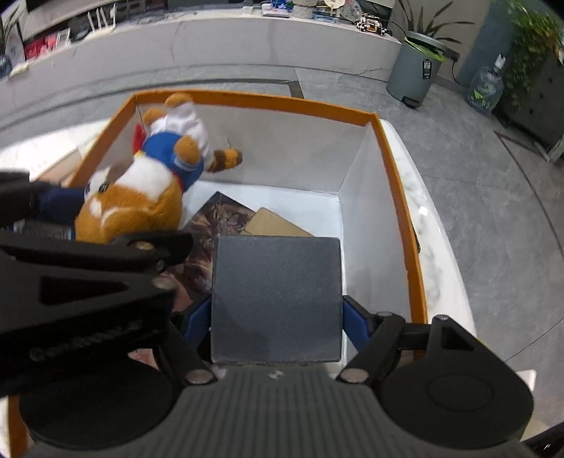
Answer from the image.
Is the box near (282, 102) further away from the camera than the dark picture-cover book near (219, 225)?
No
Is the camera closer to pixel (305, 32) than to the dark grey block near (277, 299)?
No
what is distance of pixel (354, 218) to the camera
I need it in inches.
Approximately 9.1 inches
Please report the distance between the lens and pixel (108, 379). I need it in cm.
Approximately 4.7 centimetres
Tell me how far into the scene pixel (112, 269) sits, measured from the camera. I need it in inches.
Approximately 2.8 inches
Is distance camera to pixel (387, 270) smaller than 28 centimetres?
Yes
